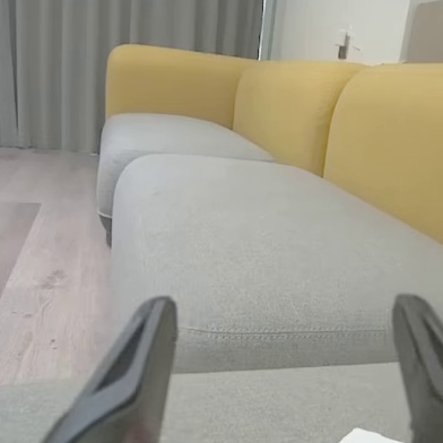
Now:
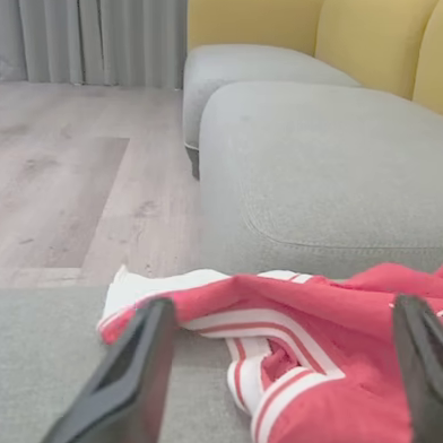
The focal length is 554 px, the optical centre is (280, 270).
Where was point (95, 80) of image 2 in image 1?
[8, 142]
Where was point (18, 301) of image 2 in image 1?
out of view
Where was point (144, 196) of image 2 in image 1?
[53, 265]
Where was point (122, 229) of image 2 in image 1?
[27, 302]
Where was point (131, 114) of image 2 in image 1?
[45, 179]
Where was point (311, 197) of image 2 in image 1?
[216, 281]
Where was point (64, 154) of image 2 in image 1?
out of view
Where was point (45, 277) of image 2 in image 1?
out of view
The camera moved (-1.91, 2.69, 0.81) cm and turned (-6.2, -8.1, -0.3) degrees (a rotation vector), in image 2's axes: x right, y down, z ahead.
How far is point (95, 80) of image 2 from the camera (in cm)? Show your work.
Match in image 1: (8, 142)
Lens distortion: small
Without the rotation = (8, 142) rotated by (6.2, 8.1, 0.3) degrees = (94, 85)
Parallax in y = 85 − 80 = 5 px, too small to triangulate
Depth ≈ 331.4 cm
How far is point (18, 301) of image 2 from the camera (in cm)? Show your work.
Match in image 1: out of view, so can't triangulate
Depth ≈ 35.0 cm
